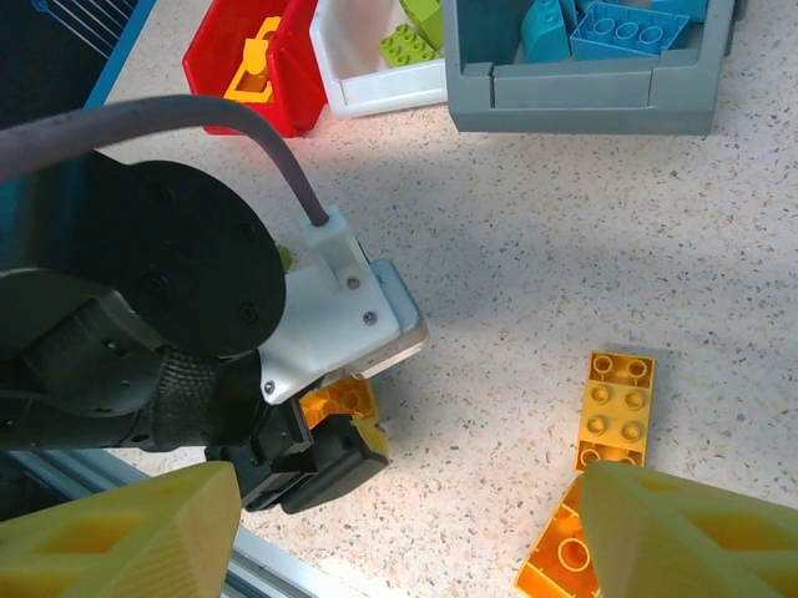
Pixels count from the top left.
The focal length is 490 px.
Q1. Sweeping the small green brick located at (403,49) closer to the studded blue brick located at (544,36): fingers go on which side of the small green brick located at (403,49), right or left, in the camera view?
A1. left

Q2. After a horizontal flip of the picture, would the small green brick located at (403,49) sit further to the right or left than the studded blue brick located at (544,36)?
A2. right

